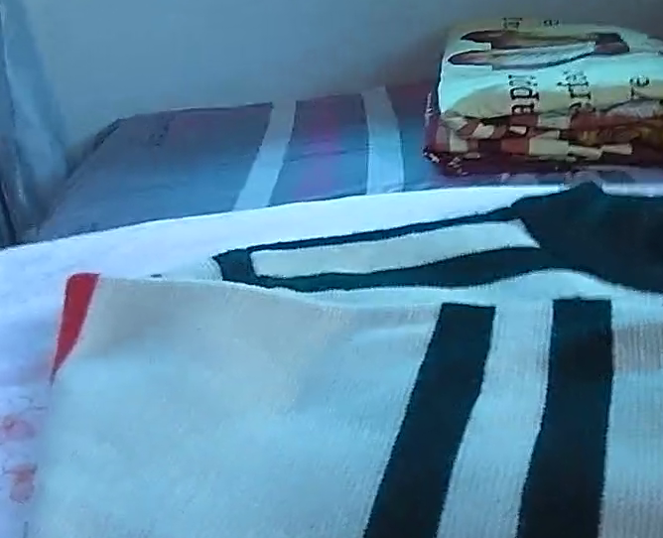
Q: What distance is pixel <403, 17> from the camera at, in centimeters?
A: 163.9 centimeters.
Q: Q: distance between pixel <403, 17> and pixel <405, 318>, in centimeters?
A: 152.5 centimeters.
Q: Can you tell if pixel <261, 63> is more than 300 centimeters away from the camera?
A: No.
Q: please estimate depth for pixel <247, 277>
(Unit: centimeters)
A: 28.7 centimeters.
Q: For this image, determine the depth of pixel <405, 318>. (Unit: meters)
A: 0.243 meters.
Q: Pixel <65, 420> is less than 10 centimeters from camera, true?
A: No.
